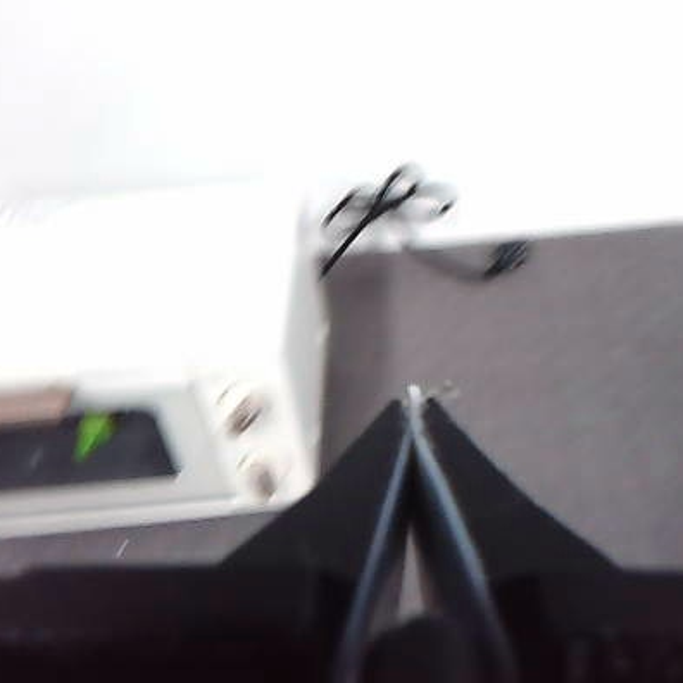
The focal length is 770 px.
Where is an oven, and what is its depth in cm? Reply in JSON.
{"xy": [92, 354], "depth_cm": 54.5}
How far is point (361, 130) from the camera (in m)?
0.848
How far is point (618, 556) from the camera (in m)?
0.627
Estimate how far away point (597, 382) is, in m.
0.774
